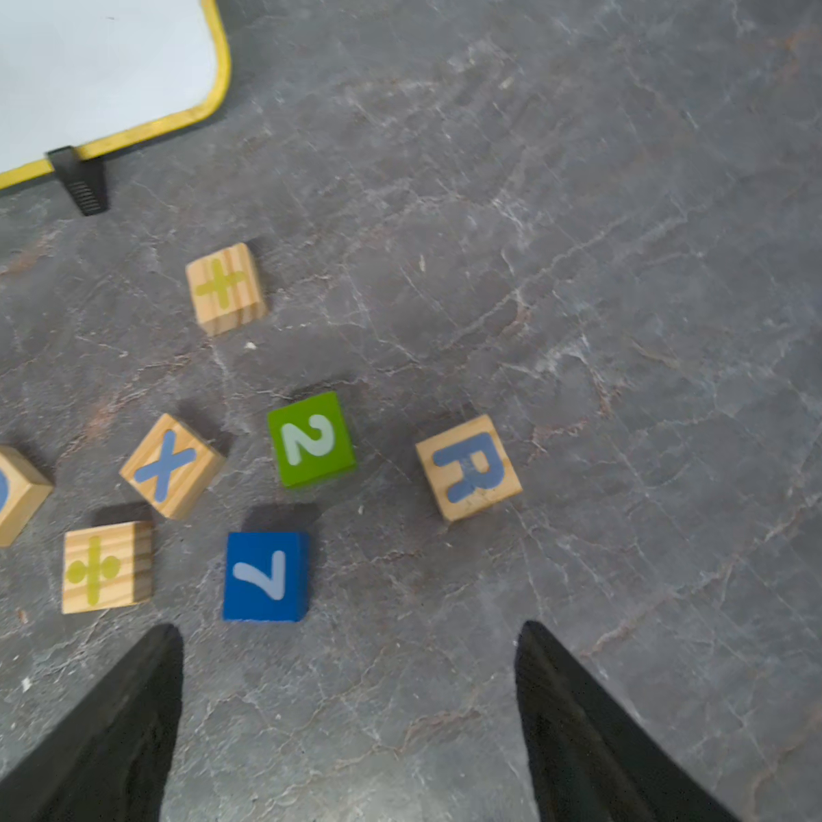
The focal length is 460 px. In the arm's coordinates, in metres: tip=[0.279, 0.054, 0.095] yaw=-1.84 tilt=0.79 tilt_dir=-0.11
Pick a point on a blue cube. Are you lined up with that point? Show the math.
Blue cube: pixel (266, 557)
Going straight down, the gripper lands at: (386, 613)
Error right in the image ≈ -0.043 m
Error up in the image ≈ 0.018 m
Image right, in the arm's axes = (cos(yaw), sin(yaw)) = (cos(-1.84), sin(-1.84)) = (-0.266, -0.964)
Image up, in the arm's axes = (-sin(yaw), cos(yaw)) = (0.964, -0.266)
Move = error right * image right + error up * image up = -0.043 * (-0.266, -0.964) + 0.018 * (0.964, -0.266) = (0.029, 0.037) m
Goal = tip + move = (0.279, 0.054) + (0.029, 0.037) = (0.308, 0.091) m
Length of the move = sqrt(0.029^2 + 0.037^2) = 0.047 m
Lined up (within 0.02 m)? 0.047 >= 0.02, so no
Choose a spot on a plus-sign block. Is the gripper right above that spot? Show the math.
Plus-sign block: pixel (220, 275)
Going straight down, the gripper lands at: (386, 613)
Error right in the image ≈ -0.070 m
Error up in the image ≈ 0.130 m
Image right, in the arm's axes = (cos(yaw), sin(yaw)) = (cos(-1.84), sin(-1.84)) = (-0.266, -0.964)
Image up, in the arm's axes = (-sin(yaw), cos(yaw)) = (0.964, -0.266)
Move = error right * image right + error up * image up = -0.070 * (-0.266, -0.964) + 0.130 * (0.964, -0.266) = (0.144, 0.033) m
Goal = tip + move = (0.279, 0.054) + (0.144, 0.033) = (0.423, 0.087) m
Length of the move = sqrt(0.144^2 + 0.033^2) = 0.148 m
Lined up (within 0.02 m)? 0.148 >= 0.02, so no
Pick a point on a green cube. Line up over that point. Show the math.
Green cube: pixel (307, 426)
Going straight down, the gripper lands at: (386, 613)
Error right in the image ≈ -0.028 m
Error up in the image ≈ 0.065 m
Image right, in the arm's axes = (cos(yaw), sin(yaw)) = (cos(-1.84), sin(-1.84)) = (-0.266, -0.964)
Image up, in the arm's axes = (-sin(yaw), cos(yaw)) = (0.964, -0.266)
Move = error right * image right + error up * image up = -0.028 * (-0.266, -0.964) + 0.065 * (0.964, -0.266) = (0.070, 0.010) m
Goal = tip + move = (0.279, 0.054) + (0.070, 0.010) = (0.349, 0.064) m
Length of the move = sqrt(0.070^2 + 0.010^2) = 0.071 m
Lined up before the move (within 0.02 m)? 0.071 >= 0.02, so no
